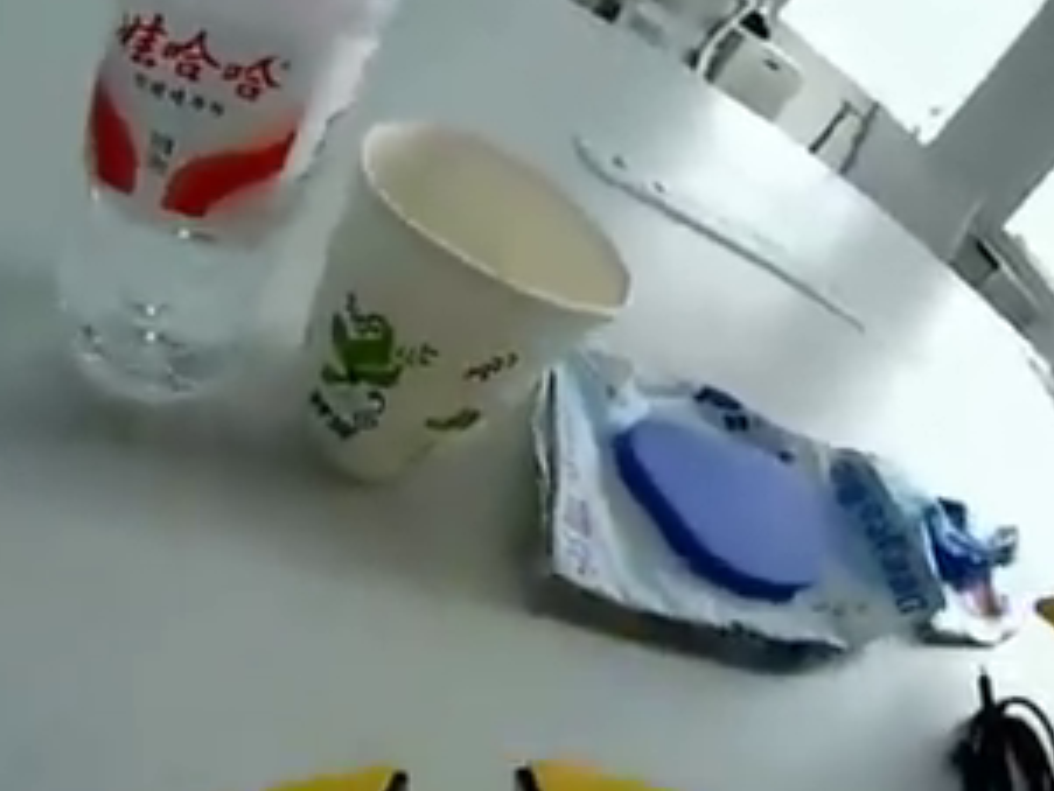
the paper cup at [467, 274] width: 0.06 metres.
